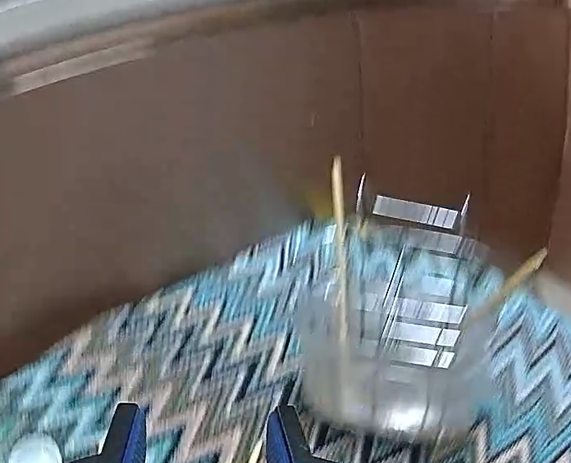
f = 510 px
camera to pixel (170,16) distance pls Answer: 45.9 centimetres.
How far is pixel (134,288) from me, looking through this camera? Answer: 55.4 centimetres.
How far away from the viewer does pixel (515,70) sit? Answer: 79.6 centimetres.
